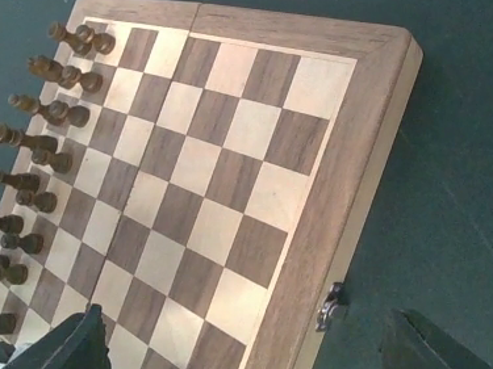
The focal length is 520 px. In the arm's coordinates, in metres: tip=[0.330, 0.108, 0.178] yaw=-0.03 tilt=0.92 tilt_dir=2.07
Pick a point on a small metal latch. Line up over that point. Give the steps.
Small metal latch: pixel (334, 309)
Going straight down, the gripper lands at: (450, 329)
Error right in the picture: about -0.050 m
Error up in the picture: about 0.009 m
Picture right, in the arm's axes = (cos(yaw), sin(yaw)) = (cos(-0.03), sin(-0.03)) = (1.000, -0.030)
Picture up, in the arm's axes = (-sin(yaw), cos(yaw)) = (0.030, 1.000)
Move = error right * picture right + error up * picture up = -0.050 * (1.000, -0.030) + 0.009 * (0.030, 1.000) = (-0.050, 0.010) m
Target = tip + move = (0.330, 0.108) + (-0.050, 0.010) = (0.280, 0.118) m
Distance to move = sqrt((-0.050)^2 + 0.010^2) = 0.051 m
Lined up before moving (within 0.02 m)? 0.051 >= 0.02, so no
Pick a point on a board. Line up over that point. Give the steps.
Board: pixel (229, 151)
Going straight down, the gripper lands at: (450, 329)
Error right in the picture: about -0.103 m
Error up in the picture: about 0.096 m
Picture right, in the arm's axes = (cos(yaw), sin(yaw)) = (cos(-0.03), sin(-0.03)) = (1.000, -0.030)
Picture up, in the arm's axes = (-sin(yaw), cos(yaw)) = (0.030, 1.000)
Move = error right * picture right + error up * picture up = -0.103 * (1.000, -0.030) + 0.096 * (0.030, 1.000) = (-0.100, 0.099) m
Target = tip + move = (0.330, 0.108) + (-0.100, 0.099) = (0.230, 0.207) m
Distance to move = sqrt((-0.100)^2 + 0.099^2) = 0.141 m
Lined up before moving (within 0.02 m)? 0.141 >= 0.02, so no
